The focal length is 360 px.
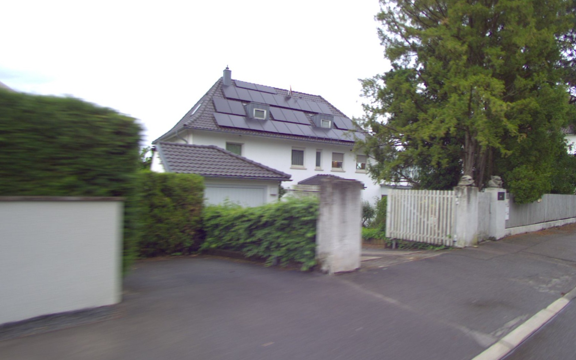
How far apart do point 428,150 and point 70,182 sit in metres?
9.53

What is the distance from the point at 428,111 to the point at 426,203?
2.96 m

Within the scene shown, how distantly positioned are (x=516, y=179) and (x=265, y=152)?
16.0 metres

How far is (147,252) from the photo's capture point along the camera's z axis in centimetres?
951

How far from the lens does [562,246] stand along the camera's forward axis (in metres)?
8.85

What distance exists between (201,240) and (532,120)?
32.6ft

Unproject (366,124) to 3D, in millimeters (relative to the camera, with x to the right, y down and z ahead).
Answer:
(2776, -1881, 12802)

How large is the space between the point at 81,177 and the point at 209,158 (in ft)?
35.2

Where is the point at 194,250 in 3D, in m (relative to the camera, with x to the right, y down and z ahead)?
(-2.79, 2.05, 10.98)

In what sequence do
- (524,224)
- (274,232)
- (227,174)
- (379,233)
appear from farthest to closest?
(227,174) → (379,233) → (524,224) → (274,232)

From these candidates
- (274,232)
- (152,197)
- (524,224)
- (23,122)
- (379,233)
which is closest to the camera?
(23,122)

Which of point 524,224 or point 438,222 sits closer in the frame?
point 438,222

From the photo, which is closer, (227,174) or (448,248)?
(448,248)

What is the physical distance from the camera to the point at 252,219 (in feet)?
25.7

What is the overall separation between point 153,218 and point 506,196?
31.2ft

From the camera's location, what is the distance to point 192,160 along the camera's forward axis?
14.2m

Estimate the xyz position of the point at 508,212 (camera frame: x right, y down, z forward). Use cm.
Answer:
(627, 89, 1007)

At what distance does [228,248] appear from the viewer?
9520 mm

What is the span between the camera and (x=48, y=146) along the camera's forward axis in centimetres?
400

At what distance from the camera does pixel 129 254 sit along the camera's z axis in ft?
30.6

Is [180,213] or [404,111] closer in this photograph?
[180,213]

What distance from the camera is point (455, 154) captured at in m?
11.7

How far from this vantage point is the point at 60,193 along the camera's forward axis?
4053 mm
